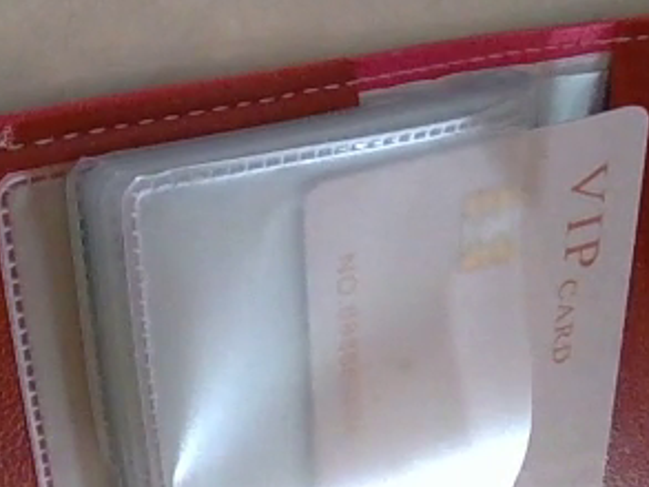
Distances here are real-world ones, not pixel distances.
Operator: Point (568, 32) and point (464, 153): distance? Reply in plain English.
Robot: Looks like 2.8 centimetres.
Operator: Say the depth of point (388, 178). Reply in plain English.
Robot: Roughly 10.5 centimetres from the viewpoint.
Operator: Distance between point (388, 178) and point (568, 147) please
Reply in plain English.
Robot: About 2.9 centimetres apart.
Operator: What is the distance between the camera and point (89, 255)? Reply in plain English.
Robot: It's roughly 9.9 centimetres from the lens.
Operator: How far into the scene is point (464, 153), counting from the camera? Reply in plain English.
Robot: Estimated at 11.0 centimetres.
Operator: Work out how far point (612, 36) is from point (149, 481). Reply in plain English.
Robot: About 8.9 centimetres.
